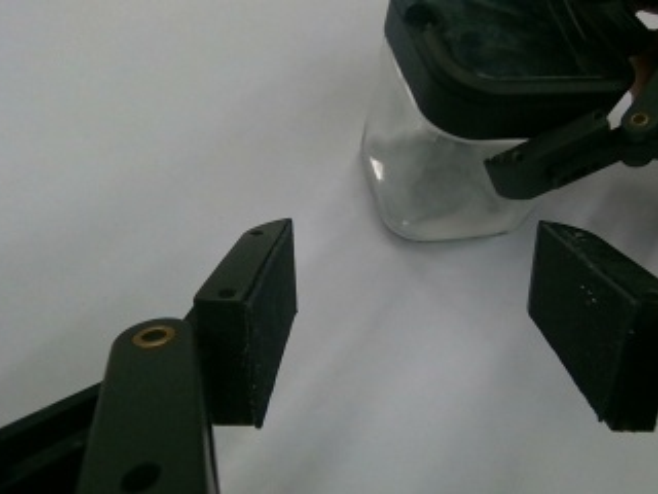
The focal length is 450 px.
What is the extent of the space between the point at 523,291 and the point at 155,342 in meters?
0.169

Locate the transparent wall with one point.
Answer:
[428,186]

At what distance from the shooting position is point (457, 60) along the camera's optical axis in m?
0.135

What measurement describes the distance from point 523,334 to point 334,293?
3.27 inches

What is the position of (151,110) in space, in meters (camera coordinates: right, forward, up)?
(-0.084, 0.222, 0.066)

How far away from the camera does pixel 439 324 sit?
0.181 m

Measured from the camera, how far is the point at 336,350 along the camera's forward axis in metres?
0.170

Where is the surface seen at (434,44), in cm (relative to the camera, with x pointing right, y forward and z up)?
(3.4, 13.8, 6.4)

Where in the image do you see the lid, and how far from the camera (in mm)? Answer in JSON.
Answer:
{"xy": [510, 50], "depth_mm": 141}

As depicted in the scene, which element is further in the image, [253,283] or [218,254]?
[218,254]

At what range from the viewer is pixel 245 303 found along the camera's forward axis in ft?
0.247

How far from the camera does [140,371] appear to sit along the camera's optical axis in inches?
2.63

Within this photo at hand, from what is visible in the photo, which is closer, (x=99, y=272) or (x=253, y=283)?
(x=253, y=283)

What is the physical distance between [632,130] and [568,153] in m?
0.019

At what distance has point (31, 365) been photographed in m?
0.155

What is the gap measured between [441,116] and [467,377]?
10.0cm

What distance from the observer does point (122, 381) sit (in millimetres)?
65

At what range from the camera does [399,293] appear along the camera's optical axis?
0.187 metres

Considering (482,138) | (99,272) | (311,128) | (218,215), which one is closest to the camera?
(482,138)
